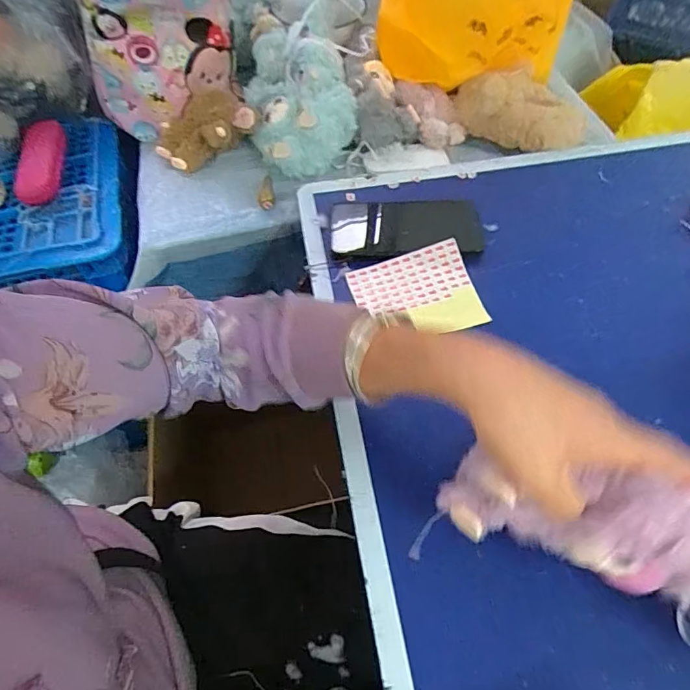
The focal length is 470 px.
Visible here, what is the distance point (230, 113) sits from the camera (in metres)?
0.59

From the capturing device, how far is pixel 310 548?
0.46m

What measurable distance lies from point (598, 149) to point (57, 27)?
27.05 inches

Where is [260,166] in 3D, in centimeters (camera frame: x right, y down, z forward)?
(-10.9, -23.2, 60.8)

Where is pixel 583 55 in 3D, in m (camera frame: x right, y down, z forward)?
(0.624, -0.757, 1.227)

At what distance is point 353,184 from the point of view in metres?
0.56

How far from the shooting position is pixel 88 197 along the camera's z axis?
584 mm

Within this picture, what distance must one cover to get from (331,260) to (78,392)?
1.000 ft

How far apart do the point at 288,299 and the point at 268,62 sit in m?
0.47

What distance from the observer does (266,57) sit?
64.8 cm

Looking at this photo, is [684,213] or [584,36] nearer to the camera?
[684,213]

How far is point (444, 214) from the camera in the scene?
1.686 feet

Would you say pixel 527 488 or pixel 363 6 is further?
pixel 363 6

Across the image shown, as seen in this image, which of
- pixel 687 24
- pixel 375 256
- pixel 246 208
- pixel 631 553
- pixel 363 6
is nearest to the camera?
pixel 631 553

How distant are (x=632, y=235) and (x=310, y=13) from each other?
0.49 meters

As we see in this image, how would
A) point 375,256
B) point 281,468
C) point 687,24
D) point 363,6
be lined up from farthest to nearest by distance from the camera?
point 687,24
point 281,468
point 363,6
point 375,256

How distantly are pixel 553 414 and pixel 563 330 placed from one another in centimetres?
22.2

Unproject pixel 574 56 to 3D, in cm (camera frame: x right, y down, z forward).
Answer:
(60.2, -75.6, 123.0)

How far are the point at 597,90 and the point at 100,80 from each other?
92.5cm

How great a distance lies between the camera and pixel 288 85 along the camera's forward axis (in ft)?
2.04

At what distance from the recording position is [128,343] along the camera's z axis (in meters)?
0.29

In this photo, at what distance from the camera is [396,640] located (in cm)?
32.7

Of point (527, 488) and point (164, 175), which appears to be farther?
point (164, 175)
